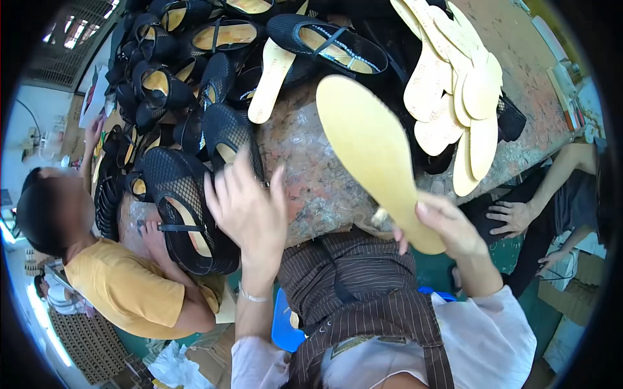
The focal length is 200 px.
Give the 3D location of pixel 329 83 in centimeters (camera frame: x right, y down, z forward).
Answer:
(2.1, -10.6, 16.4)

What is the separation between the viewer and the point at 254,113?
1.177ft

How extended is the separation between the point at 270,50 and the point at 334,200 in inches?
13.60

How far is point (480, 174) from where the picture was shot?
0.698ft

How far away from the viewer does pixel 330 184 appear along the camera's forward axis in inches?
15.87

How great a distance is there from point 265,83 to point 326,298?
46.1cm

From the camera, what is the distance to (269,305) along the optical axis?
276 millimetres

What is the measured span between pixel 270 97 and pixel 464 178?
36.2 cm

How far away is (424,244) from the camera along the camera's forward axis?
223 millimetres

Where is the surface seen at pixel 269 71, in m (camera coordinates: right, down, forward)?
(-0.075, -0.248, 0.335)

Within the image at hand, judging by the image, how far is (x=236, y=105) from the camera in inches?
14.64

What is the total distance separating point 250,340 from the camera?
0.264m

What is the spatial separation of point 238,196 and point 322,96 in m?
0.138

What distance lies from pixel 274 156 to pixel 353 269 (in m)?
0.301

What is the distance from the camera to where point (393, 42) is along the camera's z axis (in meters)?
0.241

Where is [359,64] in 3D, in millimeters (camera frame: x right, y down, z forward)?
(95, -244, 299)

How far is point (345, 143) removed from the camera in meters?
0.192

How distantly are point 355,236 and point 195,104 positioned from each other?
0.491 meters
